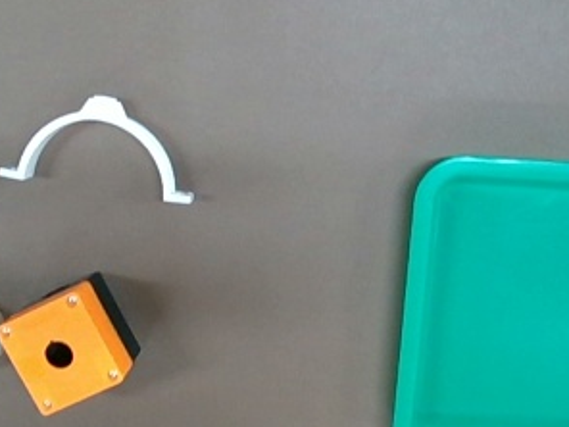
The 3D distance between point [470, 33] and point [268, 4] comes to 15.3 cm.
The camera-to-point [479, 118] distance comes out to 57.2 cm.
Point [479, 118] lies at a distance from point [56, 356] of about 37.0 cm.
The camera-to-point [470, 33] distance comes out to 56.2 cm.
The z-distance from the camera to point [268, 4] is 56.5 cm.
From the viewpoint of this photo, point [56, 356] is 56.1 cm away.
